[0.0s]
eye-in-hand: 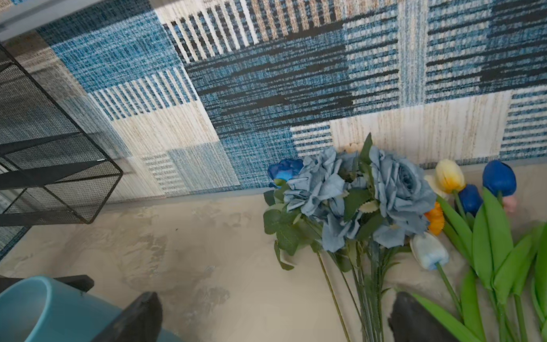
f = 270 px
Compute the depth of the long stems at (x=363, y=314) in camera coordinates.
32.7 cm.

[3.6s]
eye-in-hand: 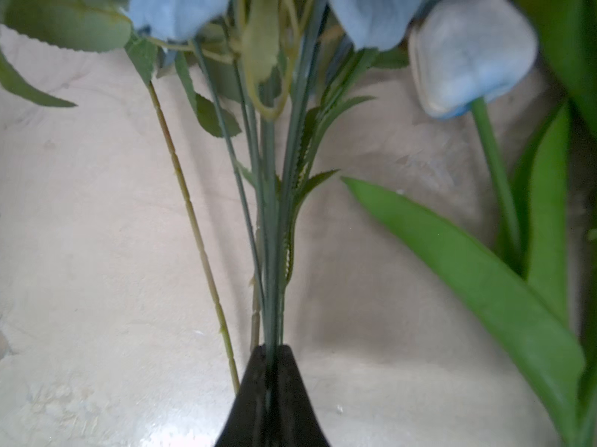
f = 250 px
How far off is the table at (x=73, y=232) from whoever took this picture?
14.4 cm.

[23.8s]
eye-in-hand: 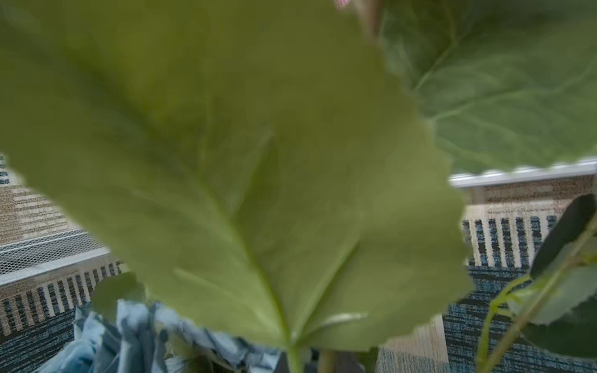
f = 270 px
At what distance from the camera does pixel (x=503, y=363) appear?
34.3 cm.

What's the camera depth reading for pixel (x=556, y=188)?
28.3 cm.

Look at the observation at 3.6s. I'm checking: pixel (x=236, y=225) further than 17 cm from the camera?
No.

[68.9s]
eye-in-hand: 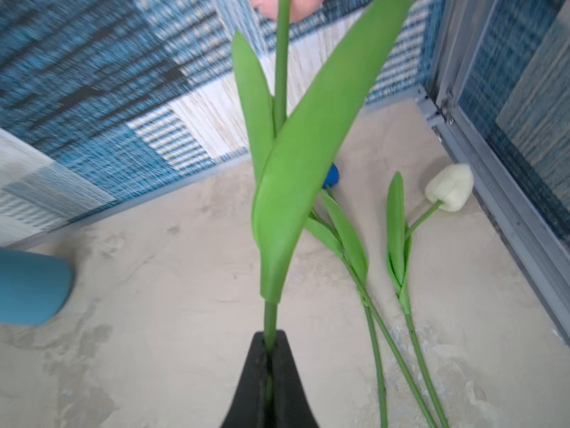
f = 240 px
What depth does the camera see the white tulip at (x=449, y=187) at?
24.1 cm.

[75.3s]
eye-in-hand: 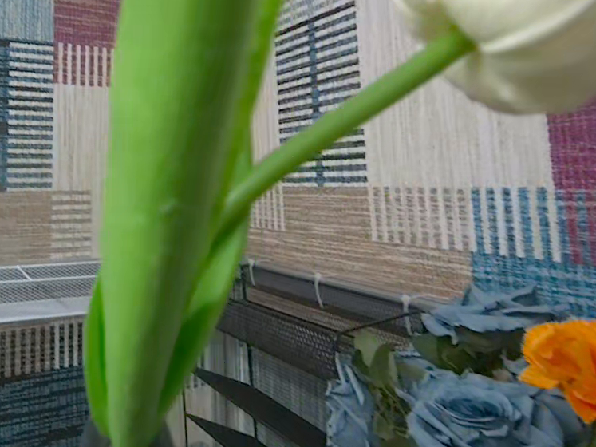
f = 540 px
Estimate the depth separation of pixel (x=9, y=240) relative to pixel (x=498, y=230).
10.4 cm.

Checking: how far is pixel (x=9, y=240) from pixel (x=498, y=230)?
60.4 cm.

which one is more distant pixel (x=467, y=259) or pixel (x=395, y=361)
Pixel (x=467, y=259).

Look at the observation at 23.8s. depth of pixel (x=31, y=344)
54.8 cm.

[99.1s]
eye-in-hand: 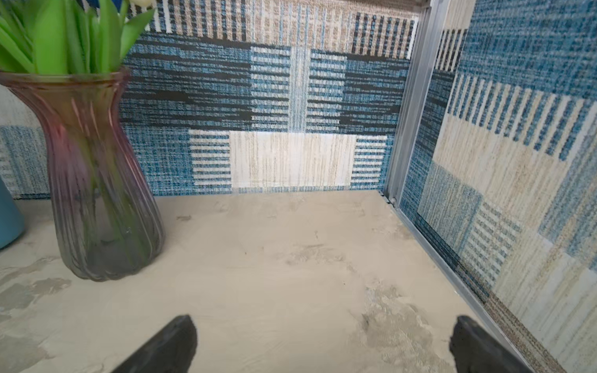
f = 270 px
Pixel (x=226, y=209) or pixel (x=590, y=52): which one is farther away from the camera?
Pixel (x=226, y=209).

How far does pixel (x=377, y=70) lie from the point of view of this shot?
49.8 cm.

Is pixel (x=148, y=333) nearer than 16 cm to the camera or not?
No.

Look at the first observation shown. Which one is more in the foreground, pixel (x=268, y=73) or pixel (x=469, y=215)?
Pixel (x=469, y=215).

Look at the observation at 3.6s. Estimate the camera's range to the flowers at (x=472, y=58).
9.5 cm.

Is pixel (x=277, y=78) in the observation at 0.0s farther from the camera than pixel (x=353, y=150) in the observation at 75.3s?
No.

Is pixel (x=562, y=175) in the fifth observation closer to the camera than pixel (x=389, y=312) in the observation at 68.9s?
No.

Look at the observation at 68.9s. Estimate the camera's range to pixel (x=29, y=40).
22.5 cm.

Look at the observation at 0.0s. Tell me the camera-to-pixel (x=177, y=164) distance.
57.8 cm.

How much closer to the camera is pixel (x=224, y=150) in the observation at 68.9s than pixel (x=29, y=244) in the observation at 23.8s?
14.6 cm.

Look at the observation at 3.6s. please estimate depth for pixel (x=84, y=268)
14.1 cm.

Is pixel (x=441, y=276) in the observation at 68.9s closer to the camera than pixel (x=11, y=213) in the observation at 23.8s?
Yes.

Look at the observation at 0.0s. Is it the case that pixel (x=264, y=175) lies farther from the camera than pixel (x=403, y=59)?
Yes.

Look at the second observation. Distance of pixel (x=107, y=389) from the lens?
13.3 cm.

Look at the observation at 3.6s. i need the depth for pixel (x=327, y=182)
12.9 cm.

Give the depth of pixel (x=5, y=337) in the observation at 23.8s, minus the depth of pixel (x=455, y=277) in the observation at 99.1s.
10.3 cm.

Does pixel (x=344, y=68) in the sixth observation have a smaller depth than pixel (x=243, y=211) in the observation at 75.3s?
No.

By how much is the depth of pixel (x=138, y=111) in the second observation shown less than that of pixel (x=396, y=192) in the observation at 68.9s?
7.7 cm.

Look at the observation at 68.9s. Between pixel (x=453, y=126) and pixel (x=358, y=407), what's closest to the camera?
Pixel (x=358, y=407).

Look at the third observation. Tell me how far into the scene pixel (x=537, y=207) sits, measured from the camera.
29.7 cm.

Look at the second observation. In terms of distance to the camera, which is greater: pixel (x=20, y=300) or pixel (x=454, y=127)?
Pixel (x=20, y=300).

